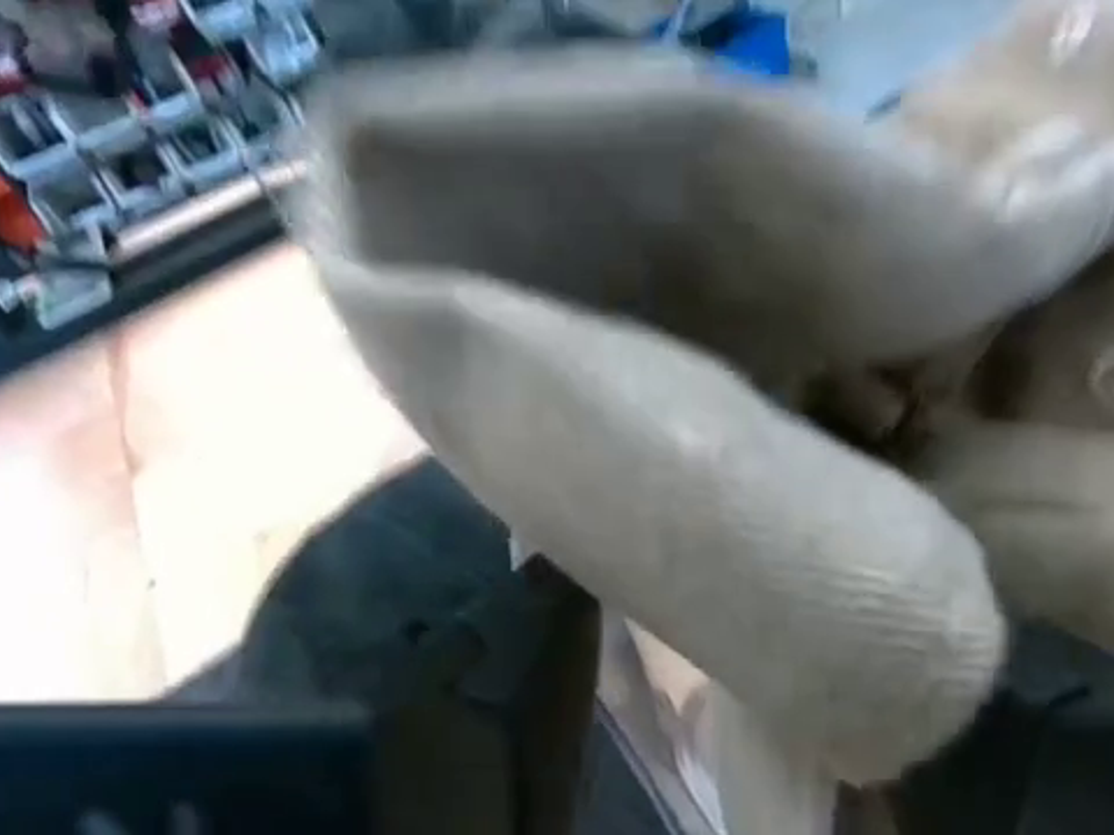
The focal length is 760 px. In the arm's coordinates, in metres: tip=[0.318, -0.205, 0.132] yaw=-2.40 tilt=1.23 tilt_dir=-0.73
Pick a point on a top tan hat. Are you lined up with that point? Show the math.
Top tan hat: at (709, 465)
Going straight down, the gripper lands: below the picture
Gap right in the picture ≈ 0.006 m
Gap up in the picture ≈ -0.025 m, ignoring height (the point only appears above the landing spot because of the viewpoint)
Picture right, in the arm's axes = (cos(yaw), sin(yaw)) = (cos(-2.40), sin(-2.40)) = (-0.737, -0.675)
Picture up, in the arm's axes = (-sin(yaw), cos(yaw)) = (0.675, -0.737)
Move = gap right × picture right + gap up × picture up = 0.006 × (-0.737, -0.675) + (-0.025) × (0.675, -0.737) = (-0.021, 0.014) m
Goal = tip + move = (0.318, -0.205) + (-0.021, 0.014) = (0.297, -0.191) m
Length of the move = √((-0.021)² + 0.014²) = 0.025 m
Lined up (within 0.02 m)? 0.025 ≥ 0.02, so no
